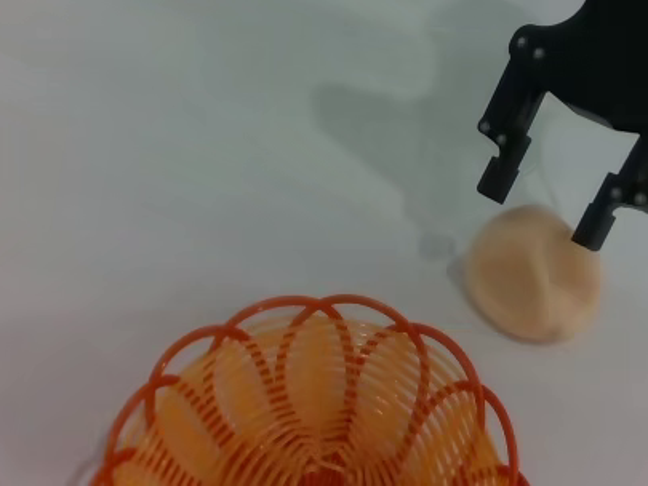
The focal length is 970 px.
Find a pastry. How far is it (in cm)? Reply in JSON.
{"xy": [532, 278], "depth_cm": 43.9}
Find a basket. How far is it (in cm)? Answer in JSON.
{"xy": [314, 408], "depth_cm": 37.0}
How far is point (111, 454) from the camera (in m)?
0.335
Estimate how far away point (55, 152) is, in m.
0.465
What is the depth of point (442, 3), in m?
0.675
